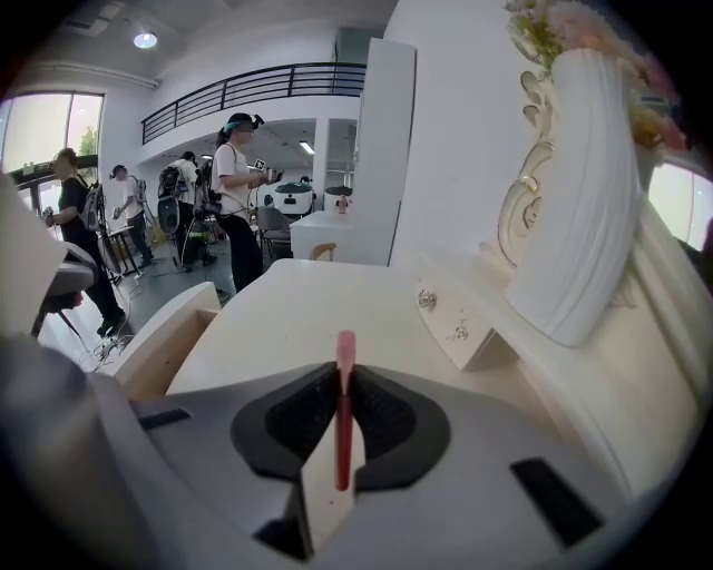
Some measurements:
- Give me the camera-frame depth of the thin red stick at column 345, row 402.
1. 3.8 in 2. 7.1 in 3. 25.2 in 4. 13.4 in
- 1.
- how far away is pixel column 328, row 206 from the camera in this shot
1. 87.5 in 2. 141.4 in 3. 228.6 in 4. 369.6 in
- 1.
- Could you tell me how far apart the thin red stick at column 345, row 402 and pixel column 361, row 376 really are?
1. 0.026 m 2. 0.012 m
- 1.
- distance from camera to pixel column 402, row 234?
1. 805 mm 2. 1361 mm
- 1.
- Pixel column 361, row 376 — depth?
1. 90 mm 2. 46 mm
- 1.
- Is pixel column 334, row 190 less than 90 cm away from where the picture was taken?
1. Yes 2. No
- 2.
